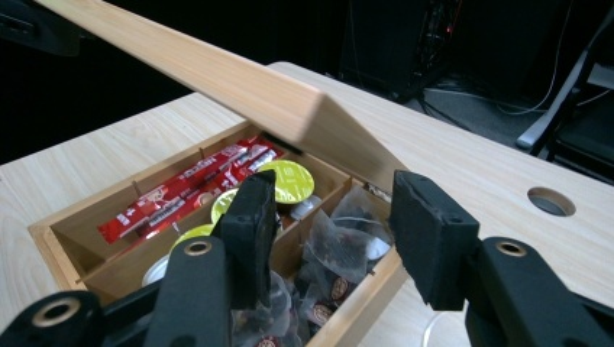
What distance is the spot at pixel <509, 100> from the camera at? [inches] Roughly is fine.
Maybe 76 inches.
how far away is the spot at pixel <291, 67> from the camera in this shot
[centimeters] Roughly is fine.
Roughly 67 centimeters.
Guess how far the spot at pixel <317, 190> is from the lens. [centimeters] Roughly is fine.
32 centimeters, roughly.
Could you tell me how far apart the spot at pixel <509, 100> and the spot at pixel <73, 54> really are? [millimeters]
Best guess: 2276 millimeters.
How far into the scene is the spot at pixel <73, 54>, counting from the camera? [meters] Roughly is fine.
Roughly 0.19 meters.
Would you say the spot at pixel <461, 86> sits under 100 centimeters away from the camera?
No
